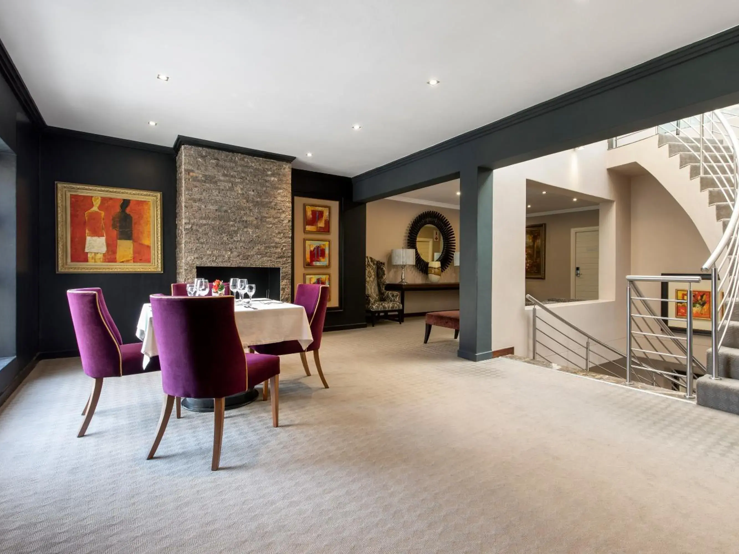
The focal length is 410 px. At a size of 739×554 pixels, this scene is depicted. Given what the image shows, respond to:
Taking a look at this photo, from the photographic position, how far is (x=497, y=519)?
169 centimetres

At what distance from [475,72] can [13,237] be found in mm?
4277

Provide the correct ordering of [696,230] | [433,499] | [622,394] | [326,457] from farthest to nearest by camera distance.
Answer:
[696,230] > [622,394] > [326,457] > [433,499]

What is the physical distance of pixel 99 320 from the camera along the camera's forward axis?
2.60m

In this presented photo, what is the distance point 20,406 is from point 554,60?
475cm

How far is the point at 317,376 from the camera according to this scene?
13.0 ft

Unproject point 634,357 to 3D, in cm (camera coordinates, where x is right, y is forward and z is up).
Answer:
(307, 456, -92)

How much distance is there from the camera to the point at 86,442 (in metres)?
2.52

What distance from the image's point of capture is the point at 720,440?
2.38 meters

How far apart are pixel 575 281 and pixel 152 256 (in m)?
8.33

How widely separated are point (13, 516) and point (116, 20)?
2.76 meters

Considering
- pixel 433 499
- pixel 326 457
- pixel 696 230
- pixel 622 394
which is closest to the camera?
pixel 433 499

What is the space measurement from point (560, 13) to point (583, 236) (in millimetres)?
7520

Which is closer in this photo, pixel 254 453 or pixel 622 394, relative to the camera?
pixel 254 453

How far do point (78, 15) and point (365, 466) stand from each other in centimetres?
321

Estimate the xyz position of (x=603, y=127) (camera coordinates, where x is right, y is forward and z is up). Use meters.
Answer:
(1.90, 3.20, 1.21)

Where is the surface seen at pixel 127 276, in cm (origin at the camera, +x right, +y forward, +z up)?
(-302, 520, 1)

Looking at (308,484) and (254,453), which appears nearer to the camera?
(308,484)

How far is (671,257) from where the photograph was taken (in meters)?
6.40

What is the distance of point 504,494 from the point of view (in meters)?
1.87

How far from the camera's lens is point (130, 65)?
319cm

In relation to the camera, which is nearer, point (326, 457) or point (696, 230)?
point (326, 457)

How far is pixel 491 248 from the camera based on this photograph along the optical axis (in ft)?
15.4
